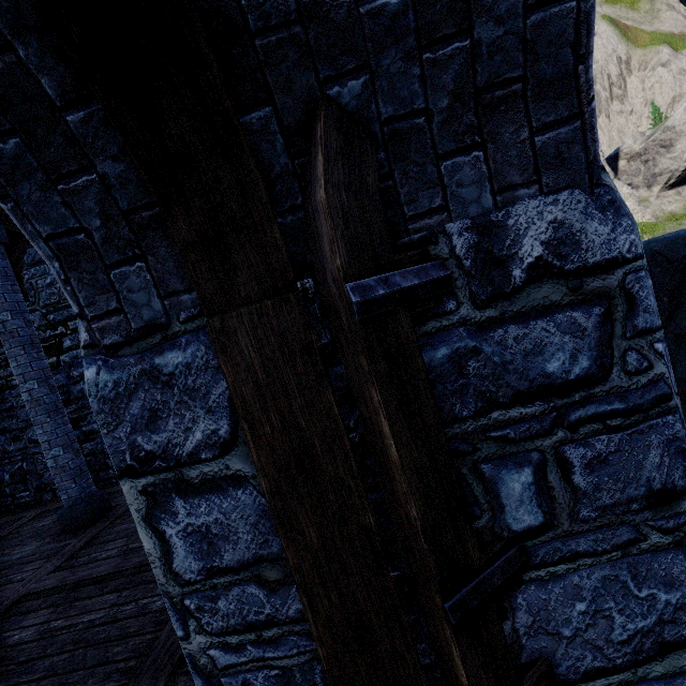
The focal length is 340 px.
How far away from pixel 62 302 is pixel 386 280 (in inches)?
397

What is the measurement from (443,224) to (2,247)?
26.1ft

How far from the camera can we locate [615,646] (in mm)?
1412

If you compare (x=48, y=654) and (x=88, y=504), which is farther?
(x=88, y=504)

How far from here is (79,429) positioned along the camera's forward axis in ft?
27.0

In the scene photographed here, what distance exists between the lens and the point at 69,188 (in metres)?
1.25

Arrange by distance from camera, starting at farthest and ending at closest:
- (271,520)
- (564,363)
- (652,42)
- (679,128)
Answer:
(652,42), (679,128), (271,520), (564,363)

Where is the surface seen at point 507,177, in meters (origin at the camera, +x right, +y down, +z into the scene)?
(0.60, -0.61, 1.25)

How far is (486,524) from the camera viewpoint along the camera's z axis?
55.2 inches

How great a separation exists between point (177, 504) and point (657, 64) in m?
70.9

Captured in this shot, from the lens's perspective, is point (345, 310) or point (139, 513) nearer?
point (345, 310)

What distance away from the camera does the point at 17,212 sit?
4.20 feet

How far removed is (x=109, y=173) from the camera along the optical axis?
4.05 feet

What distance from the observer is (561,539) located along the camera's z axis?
138cm

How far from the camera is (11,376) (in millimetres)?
8695

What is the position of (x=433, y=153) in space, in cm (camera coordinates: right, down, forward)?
(33, -69, 125)

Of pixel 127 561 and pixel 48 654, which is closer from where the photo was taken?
pixel 48 654

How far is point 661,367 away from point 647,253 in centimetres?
85

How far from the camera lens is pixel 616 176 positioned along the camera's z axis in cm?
3703

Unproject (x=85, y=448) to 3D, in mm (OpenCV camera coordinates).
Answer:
(-6148, 2518, 8180)

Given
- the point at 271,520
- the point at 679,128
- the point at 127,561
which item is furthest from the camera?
the point at 679,128

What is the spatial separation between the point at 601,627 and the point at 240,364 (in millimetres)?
1832

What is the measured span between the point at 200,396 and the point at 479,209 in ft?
4.36
